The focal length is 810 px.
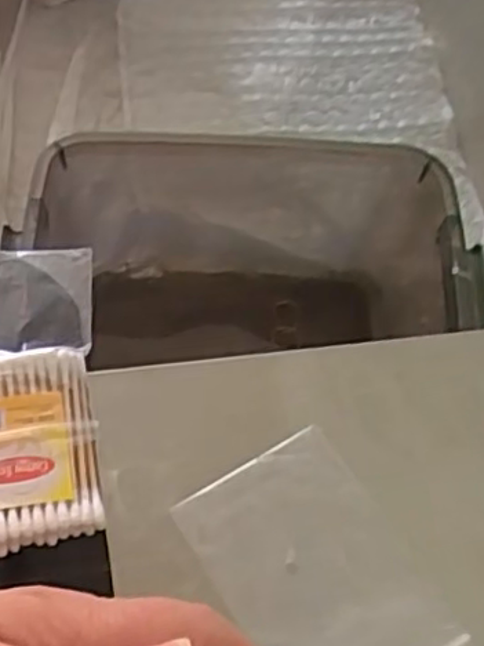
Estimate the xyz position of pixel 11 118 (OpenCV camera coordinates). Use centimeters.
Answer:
(-26.8, -23.8, 92.9)

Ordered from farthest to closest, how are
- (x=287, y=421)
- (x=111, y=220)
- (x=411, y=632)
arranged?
1. (x=111, y=220)
2. (x=287, y=421)
3. (x=411, y=632)

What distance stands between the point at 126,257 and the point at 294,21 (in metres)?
0.386

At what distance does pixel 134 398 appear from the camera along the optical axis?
31.8 cm

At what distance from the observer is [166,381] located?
325 millimetres

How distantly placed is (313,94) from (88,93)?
0.879ft

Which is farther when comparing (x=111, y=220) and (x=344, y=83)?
(x=344, y=83)

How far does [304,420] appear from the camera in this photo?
1.054 feet

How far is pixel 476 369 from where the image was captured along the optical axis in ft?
1.097

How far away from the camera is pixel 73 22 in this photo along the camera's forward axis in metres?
1.005

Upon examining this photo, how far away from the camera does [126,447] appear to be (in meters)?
0.308

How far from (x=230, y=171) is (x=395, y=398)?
0.461 meters

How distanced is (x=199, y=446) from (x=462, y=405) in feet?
0.349

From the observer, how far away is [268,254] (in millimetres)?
877

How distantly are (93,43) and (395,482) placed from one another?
81.9 centimetres

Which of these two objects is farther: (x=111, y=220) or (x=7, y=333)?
(x=111, y=220)

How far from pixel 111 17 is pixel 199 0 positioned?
11.6cm

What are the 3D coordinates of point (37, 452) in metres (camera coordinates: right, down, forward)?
(-0.076, 0.048, 0.293)

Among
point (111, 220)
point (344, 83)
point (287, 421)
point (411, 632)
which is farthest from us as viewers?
point (344, 83)

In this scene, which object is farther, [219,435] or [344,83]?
[344,83]

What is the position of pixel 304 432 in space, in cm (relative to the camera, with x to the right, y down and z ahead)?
(2.4, 4.3, 31.9)

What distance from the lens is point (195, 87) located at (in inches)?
38.43

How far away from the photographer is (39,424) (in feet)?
0.978
